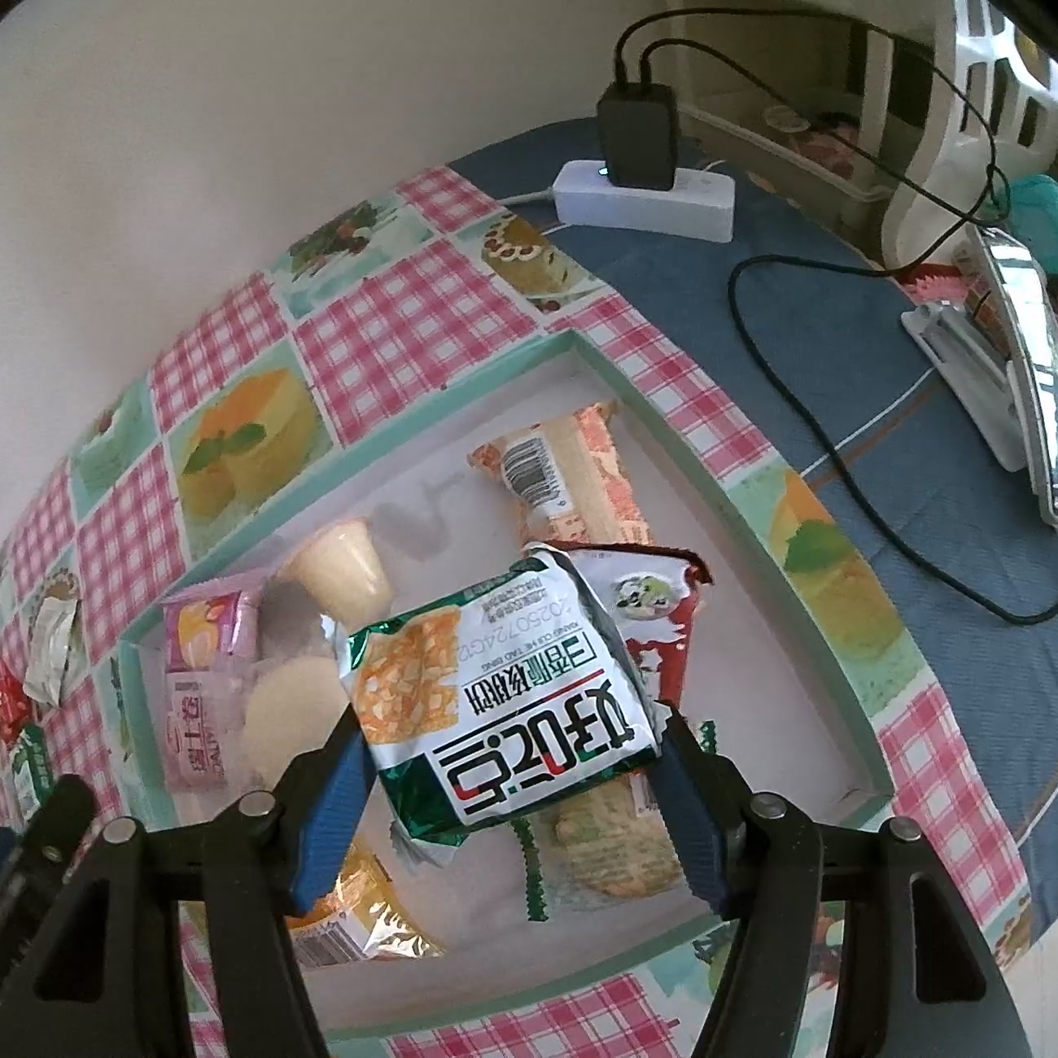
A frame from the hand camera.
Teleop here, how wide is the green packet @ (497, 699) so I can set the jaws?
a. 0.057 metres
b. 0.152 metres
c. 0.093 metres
a
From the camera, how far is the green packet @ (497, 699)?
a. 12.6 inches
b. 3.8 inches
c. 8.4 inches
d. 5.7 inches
b
